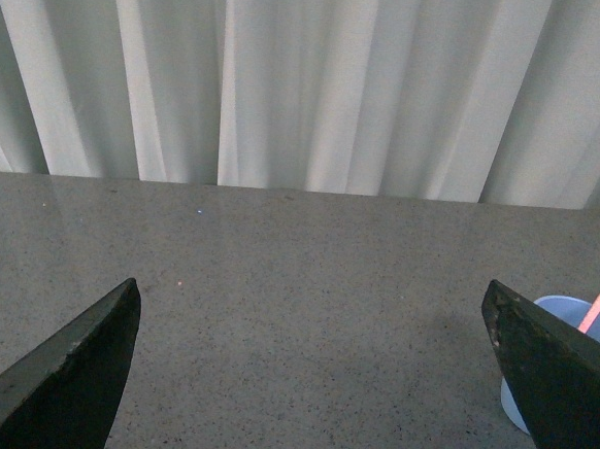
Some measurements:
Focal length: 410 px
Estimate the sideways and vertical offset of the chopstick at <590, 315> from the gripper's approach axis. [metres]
Right by 0.224 m, down by 0.147 m.
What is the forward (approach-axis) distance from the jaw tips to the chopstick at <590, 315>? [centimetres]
14.0 cm.
